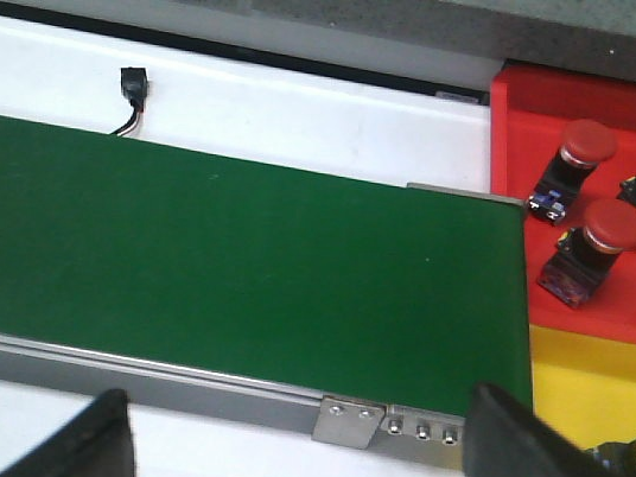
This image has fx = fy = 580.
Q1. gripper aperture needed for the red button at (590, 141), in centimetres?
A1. About 3.6 centimeters

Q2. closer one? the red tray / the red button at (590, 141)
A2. The red button

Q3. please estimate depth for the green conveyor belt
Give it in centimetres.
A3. About 33.9 centimeters

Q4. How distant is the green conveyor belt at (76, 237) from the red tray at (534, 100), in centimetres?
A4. About 39.3 centimeters

